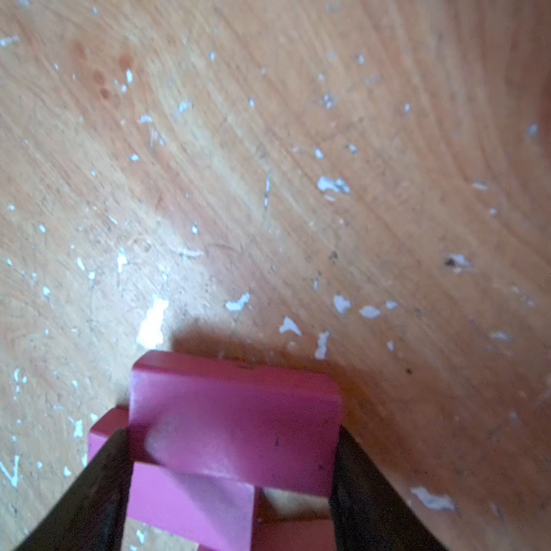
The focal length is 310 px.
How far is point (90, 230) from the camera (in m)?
0.119
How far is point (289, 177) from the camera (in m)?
0.095
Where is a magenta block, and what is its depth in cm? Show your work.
Location: (240, 421)
Opposite edges: (129, 407), (338, 437)
Size in pixels = sqrt((338 - 129)**2 + (437 - 407)**2) = 211 px
Actual size ~ 5.9 cm
Distance from the camera = focal length * actual size / size in pixels = 310 * 5.9 / 211 = 8.7 cm
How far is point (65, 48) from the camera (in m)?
0.112
